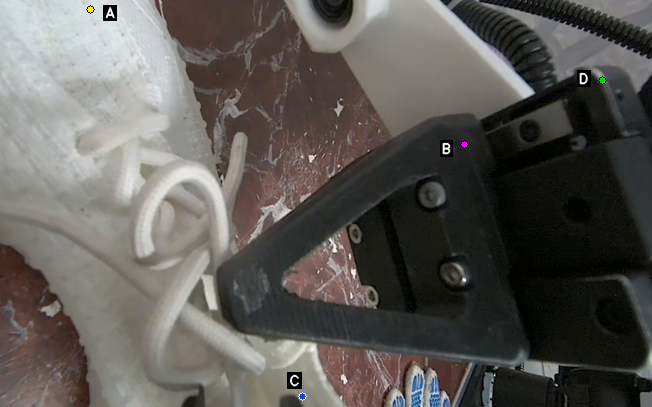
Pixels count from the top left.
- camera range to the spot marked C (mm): 131
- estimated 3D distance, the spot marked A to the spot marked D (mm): 142
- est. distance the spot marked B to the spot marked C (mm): 88
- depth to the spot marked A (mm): 111
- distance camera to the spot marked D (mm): 110
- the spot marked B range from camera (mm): 120
